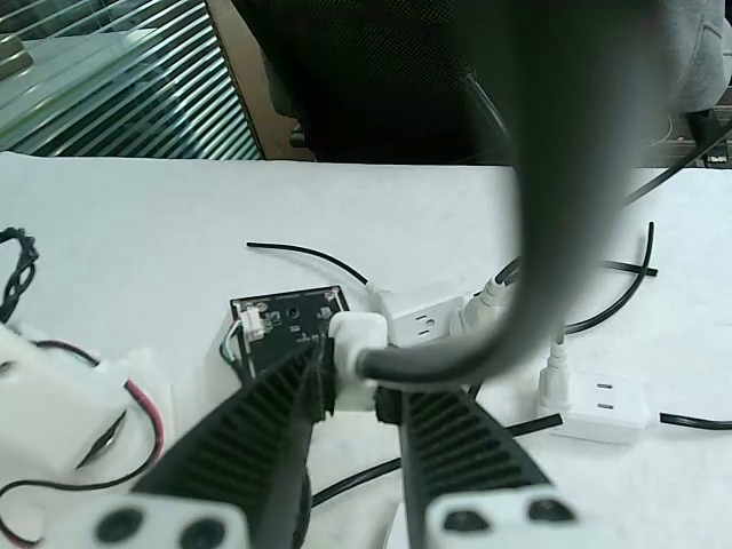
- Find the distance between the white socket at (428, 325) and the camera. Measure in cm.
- Approximately 31.1 cm
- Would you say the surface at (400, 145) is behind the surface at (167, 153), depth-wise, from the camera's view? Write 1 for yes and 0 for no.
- 0
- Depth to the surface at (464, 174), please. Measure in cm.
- Approximately 44.0 cm
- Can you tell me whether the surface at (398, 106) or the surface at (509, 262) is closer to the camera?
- The surface at (509, 262)
